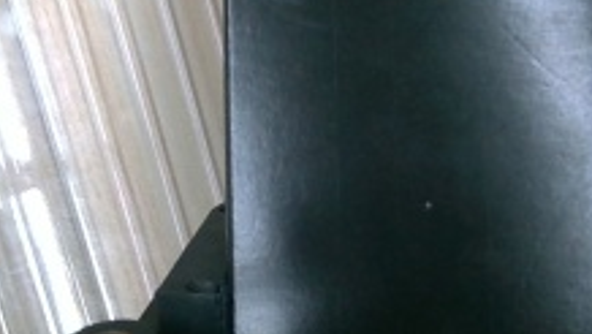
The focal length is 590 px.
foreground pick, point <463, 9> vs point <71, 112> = Point <463, 9>
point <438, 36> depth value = 72mm
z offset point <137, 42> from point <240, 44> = 72mm
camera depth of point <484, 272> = 68mm
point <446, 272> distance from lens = 68mm
